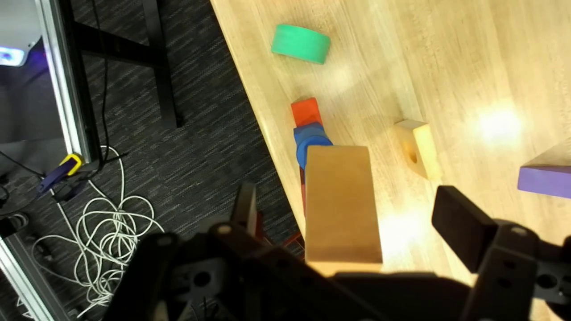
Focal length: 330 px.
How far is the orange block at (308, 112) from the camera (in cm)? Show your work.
Actual size ≈ 3.6 cm
Edges: (294, 117), (318, 110)
Apparent size = √((318 − 294)² + (117 − 110)²) = 25 px
Distance = focal length × actual size / apparent size = 330 × 3.6 / 25 = 47.5 cm
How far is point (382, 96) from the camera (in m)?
0.495
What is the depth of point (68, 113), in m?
0.585
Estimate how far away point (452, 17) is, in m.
0.474
